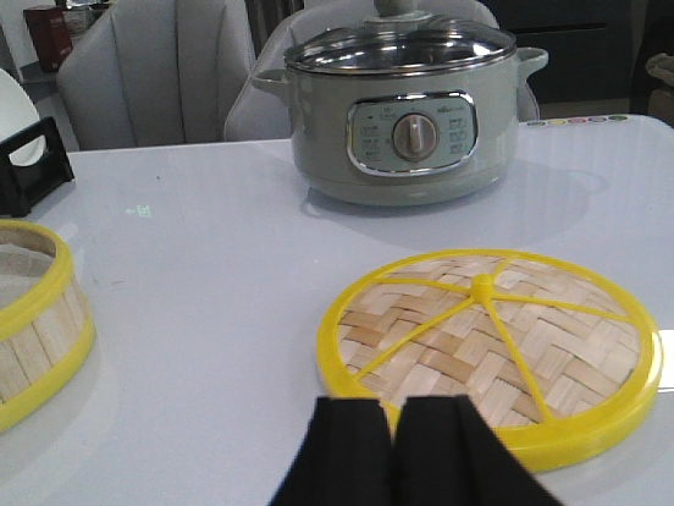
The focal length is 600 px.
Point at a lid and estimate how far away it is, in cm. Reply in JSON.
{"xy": [552, 348], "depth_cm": 35.2}
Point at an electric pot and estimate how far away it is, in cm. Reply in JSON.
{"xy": [403, 100], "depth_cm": 53.0}
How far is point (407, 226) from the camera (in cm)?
58.1
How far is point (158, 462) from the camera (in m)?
0.34
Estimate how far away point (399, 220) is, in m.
0.60
